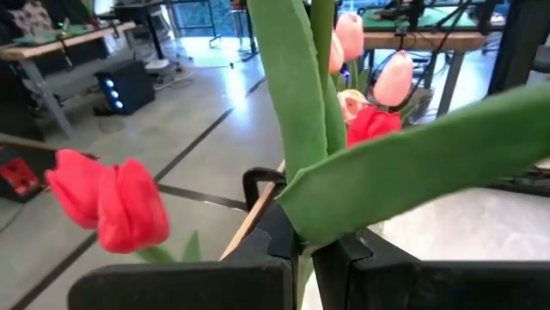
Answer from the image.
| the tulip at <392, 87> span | 1.7 in |
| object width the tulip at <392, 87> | 1.2 in |
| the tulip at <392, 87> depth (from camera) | 9.7 in |
